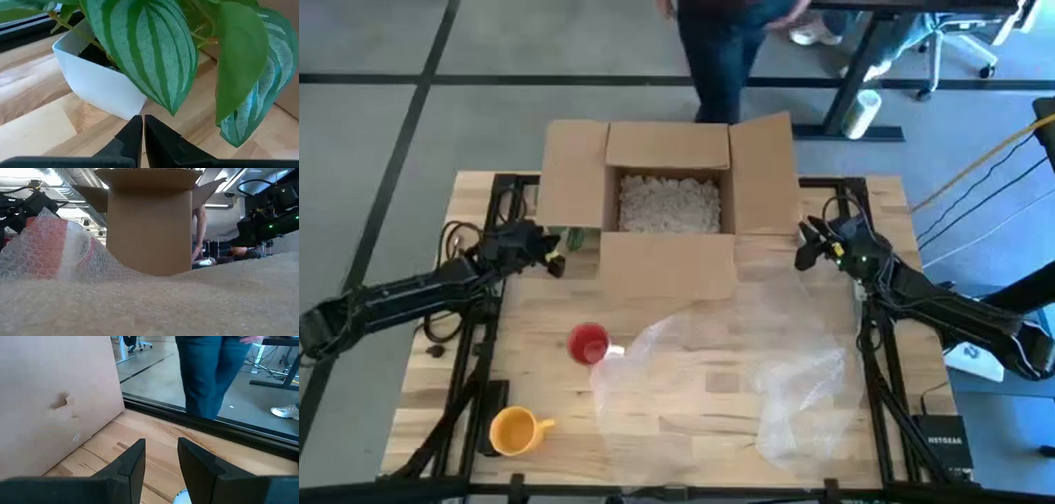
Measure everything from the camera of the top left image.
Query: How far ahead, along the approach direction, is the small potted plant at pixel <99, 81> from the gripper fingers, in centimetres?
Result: 4.1
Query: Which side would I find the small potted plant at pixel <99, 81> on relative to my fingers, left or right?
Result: left
